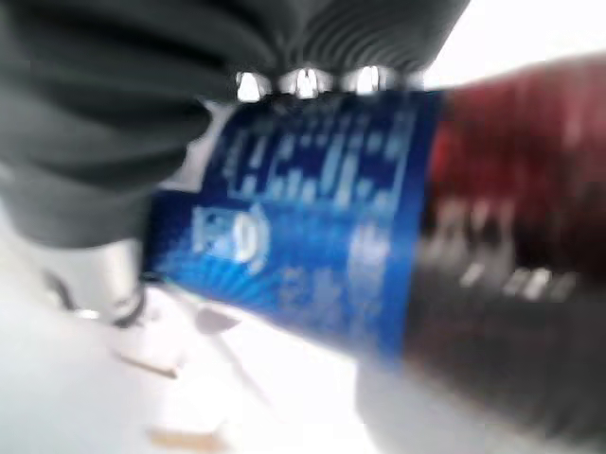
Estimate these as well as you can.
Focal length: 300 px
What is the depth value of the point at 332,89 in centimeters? 7.9
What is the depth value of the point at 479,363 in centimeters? 6.0
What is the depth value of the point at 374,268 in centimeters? 7.2
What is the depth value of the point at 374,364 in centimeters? 8.1
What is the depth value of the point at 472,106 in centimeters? 6.2
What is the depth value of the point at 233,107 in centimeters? 7.5
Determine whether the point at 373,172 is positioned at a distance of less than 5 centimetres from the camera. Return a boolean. false
